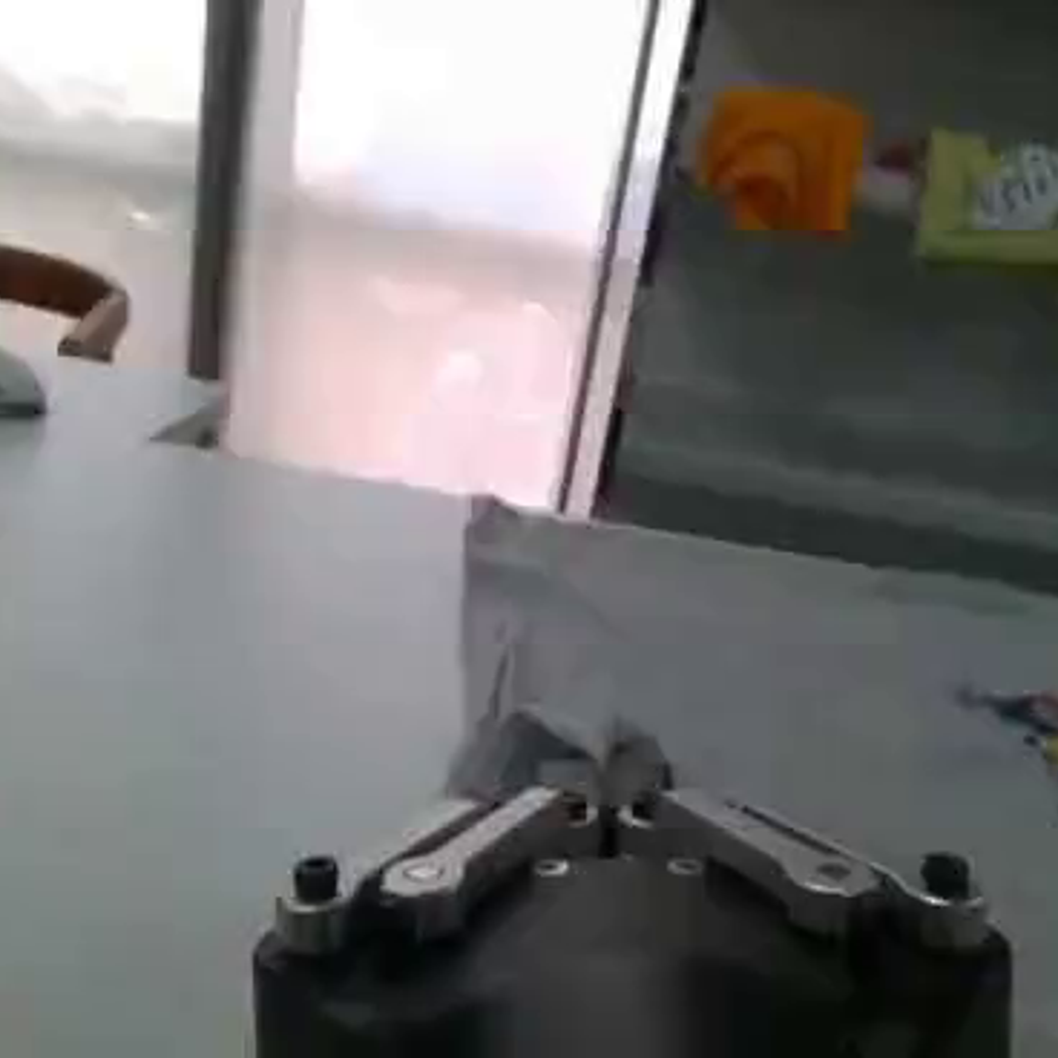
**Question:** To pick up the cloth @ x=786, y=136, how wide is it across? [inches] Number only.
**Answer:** 7.1

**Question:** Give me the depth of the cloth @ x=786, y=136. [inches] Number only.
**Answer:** 41.2

